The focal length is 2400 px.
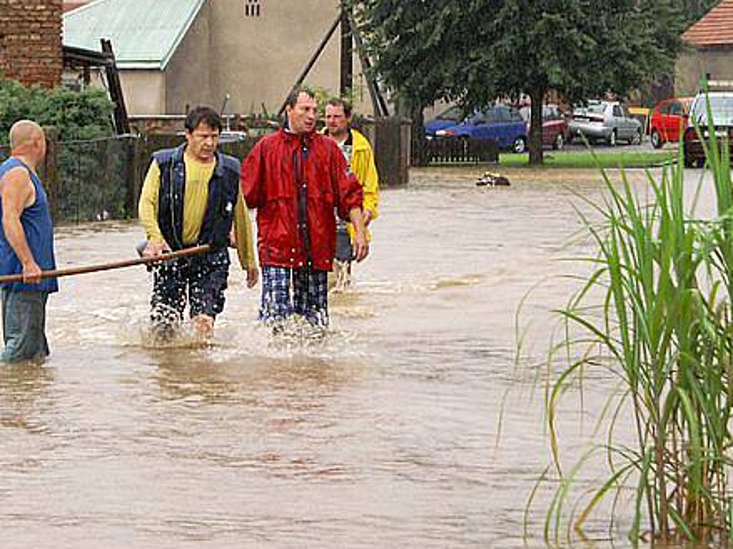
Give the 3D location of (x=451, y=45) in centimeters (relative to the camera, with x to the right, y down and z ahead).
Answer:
(198, -532, 5575)

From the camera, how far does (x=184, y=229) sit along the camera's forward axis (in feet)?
47.8

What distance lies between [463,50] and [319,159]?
4123 cm

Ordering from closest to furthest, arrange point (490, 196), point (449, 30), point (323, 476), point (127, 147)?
point (323, 476) < point (127, 147) < point (490, 196) < point (449, 30)

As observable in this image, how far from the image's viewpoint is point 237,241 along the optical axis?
48.6 ft

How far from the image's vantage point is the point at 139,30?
5945 centimetres

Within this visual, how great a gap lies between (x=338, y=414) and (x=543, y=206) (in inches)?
967

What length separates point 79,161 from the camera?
97.5 ft

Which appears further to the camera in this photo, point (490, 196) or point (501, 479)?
point (490, 196)

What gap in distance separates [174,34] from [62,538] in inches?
2000

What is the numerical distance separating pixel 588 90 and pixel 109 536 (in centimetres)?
4834

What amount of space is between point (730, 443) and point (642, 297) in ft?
1.85

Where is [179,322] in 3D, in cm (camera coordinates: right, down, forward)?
(-120, 31, 1538)

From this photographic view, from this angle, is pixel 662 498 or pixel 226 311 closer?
pixel 662 498

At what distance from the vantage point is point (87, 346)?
1544 cm

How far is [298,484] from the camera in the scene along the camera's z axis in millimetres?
9902

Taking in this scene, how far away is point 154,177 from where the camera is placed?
1462 cm

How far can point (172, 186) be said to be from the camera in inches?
572

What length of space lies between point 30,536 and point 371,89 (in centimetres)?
4419

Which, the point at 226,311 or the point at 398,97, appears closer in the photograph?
the point at 226,311

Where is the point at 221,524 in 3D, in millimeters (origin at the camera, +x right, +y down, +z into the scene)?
(-542, 934, 8978)

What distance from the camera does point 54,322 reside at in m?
17.1

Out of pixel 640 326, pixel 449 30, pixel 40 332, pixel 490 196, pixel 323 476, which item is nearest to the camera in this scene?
pixel 640 326
